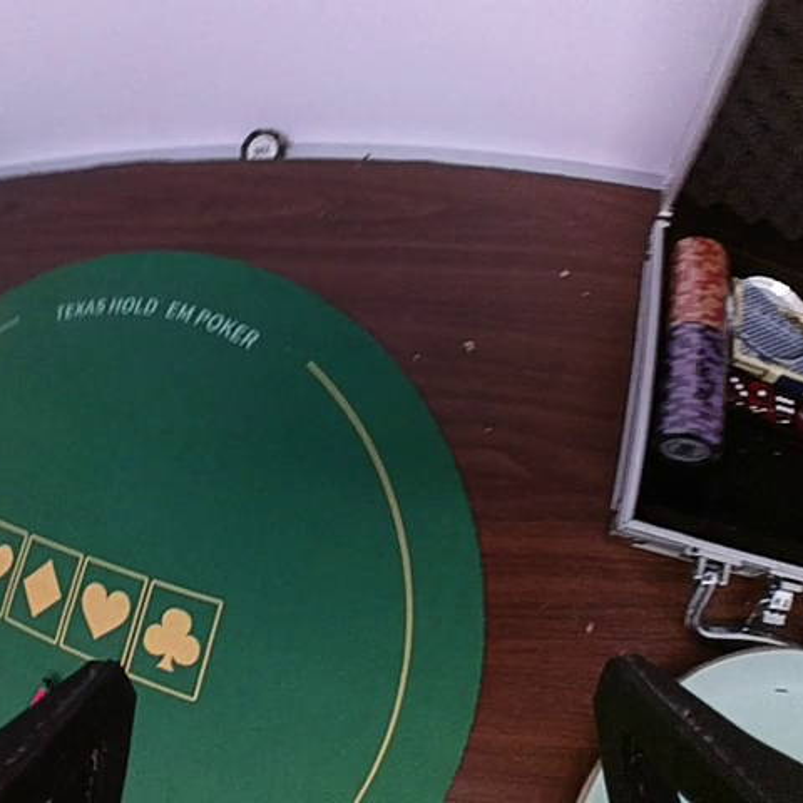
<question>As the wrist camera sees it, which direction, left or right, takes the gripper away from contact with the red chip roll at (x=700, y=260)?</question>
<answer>Left.</answer>
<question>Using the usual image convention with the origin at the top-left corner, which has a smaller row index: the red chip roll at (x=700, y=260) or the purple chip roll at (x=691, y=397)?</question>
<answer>The red chip roll.</answer>
